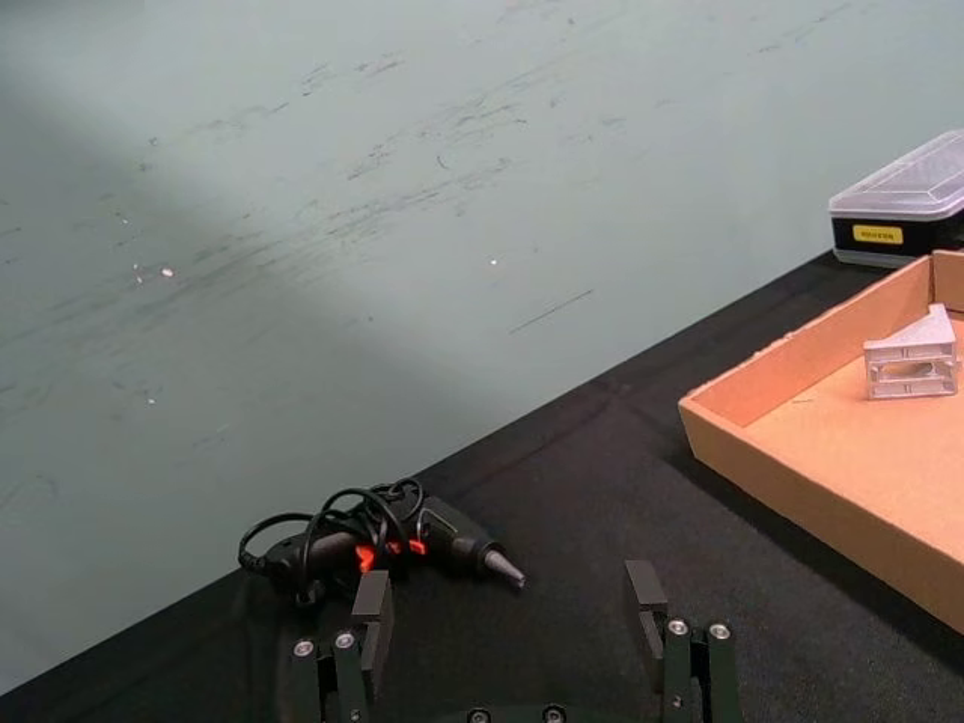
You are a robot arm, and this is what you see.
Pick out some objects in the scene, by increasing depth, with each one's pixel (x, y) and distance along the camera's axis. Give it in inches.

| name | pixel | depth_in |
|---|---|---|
| clear plastic part | [919, 360] | 11.8 |
| cardboard box | [794, 425] | 12.9 |

